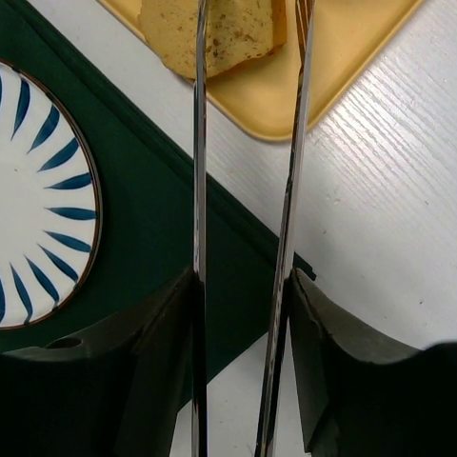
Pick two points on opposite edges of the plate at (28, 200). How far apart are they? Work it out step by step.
True size ≈ 18.2 cm
Edge pixels: (27, 75), (27, 324)
Size in the image = 324 - 75 = 249 px
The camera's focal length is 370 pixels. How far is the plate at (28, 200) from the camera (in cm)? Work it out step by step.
Distance = focal length * true size / size in the image = 370 * 18.2 / 249 = 27.0 cm
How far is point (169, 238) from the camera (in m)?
0.253
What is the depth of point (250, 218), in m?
0.244
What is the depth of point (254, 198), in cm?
25.9
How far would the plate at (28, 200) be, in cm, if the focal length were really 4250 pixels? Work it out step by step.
Distance = focal length * true size / size in the image = 4250 * 18.2 / 249 = 310.6 cm
